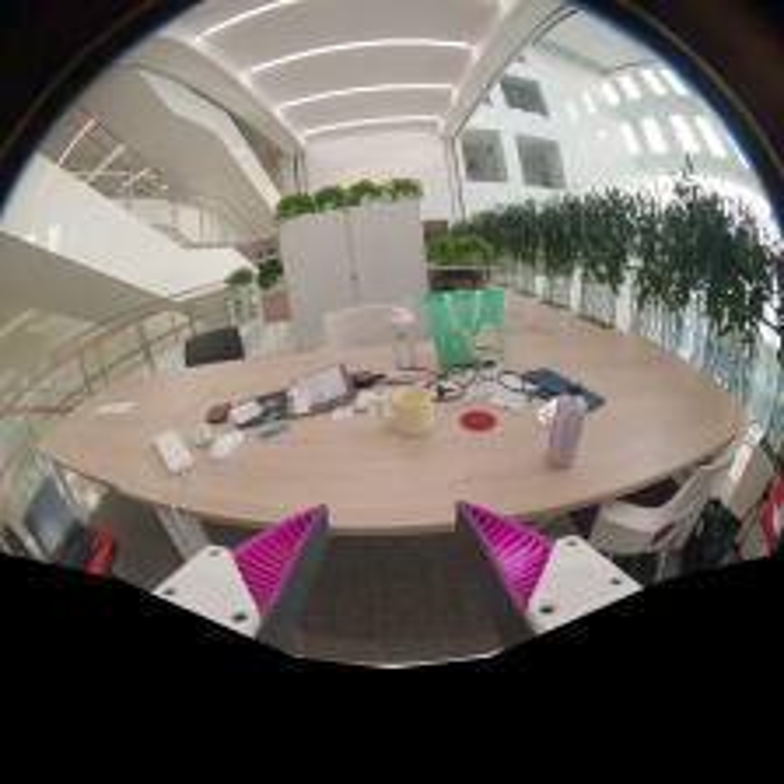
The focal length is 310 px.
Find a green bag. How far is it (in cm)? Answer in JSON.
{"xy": [467, 327], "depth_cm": 98.7}
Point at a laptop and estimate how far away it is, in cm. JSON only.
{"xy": [316, 390], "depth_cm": 95.4}
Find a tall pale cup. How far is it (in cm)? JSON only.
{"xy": [565, 428], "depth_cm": 49.7}
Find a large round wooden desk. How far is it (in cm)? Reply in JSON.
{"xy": [351, 481], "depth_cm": 58.3}
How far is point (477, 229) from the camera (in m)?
4.965
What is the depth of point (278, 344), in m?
3.941
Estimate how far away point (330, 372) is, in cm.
100.9
